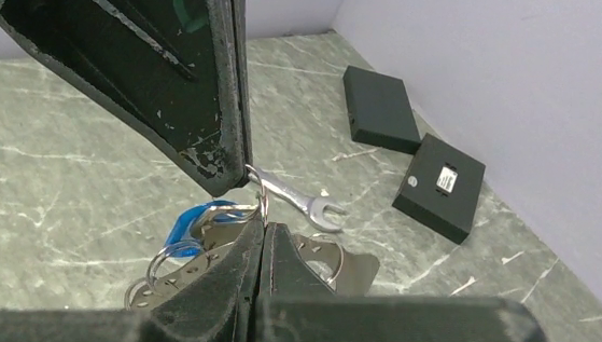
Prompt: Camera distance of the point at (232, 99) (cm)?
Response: About 13.4 centimeters from the camera.

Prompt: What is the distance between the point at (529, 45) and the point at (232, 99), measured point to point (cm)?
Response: The distance is about 61.2 centimeters.

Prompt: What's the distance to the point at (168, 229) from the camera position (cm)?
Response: 48.2 centimeters or so.

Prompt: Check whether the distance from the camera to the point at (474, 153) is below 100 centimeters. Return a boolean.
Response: True

